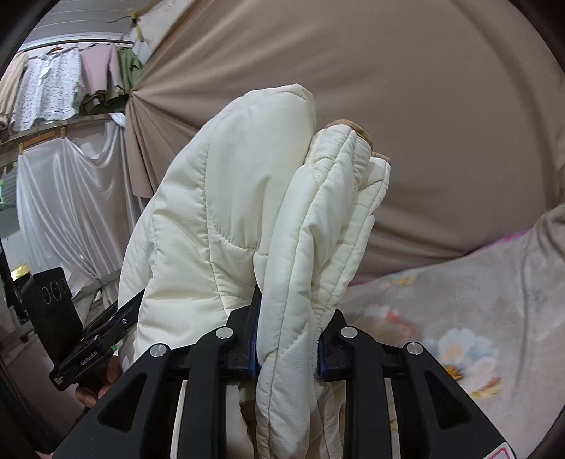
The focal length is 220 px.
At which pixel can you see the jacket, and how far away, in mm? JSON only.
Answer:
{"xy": [226, 198], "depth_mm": 106}

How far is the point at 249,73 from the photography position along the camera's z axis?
40.9 centimetres

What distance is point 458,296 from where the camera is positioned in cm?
34.3

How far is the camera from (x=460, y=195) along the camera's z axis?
1.203 ft

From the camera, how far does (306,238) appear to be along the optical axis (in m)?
0.08

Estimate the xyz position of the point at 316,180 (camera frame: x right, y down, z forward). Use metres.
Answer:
(0.014, -0.023, 0.086)

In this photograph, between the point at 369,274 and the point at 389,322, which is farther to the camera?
the point at 369,274

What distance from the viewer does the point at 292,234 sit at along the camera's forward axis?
0.08 m

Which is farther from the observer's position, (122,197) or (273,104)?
(122,197)

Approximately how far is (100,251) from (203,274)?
86.6 cm

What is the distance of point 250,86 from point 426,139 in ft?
1.35

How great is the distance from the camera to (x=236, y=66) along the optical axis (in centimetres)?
40.7

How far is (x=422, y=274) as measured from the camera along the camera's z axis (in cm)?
46.7

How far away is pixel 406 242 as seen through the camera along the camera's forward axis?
0.50 m

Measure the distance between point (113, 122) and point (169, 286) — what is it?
115.6 centimetres

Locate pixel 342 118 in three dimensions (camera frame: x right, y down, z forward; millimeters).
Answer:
(125, -250, 396)

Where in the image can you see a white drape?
(71, 205)

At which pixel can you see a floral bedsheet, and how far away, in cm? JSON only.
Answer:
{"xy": [459, 318], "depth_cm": 30.5}

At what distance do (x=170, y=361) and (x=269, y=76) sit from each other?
0.53m

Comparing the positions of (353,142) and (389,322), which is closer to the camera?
(353,142)
